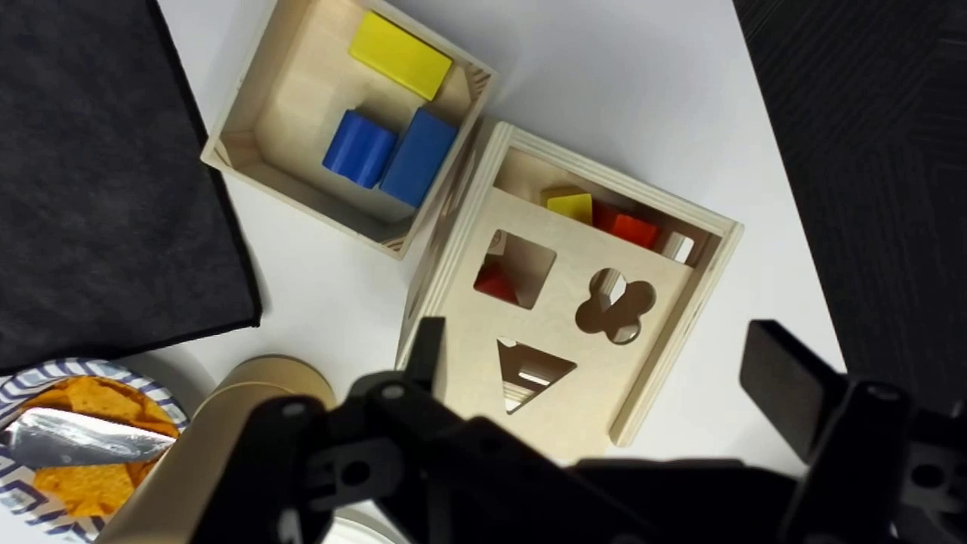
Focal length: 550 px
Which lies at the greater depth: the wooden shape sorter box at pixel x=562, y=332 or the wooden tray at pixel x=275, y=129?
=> the wooden tray
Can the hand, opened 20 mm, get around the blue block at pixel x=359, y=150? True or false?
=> False
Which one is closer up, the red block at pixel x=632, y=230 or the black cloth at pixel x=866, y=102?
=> That's the red block.
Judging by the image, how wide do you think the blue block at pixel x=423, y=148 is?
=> 30 mm
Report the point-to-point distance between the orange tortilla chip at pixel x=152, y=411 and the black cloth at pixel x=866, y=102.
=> Estimated: 1464 mm.
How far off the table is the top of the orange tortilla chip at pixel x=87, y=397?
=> It reaches 23 mm.
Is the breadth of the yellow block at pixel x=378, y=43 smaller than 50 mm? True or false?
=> True
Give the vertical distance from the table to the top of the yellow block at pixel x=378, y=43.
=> It reaches 31 mm.
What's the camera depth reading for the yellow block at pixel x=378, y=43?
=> It's about 351 mm away.
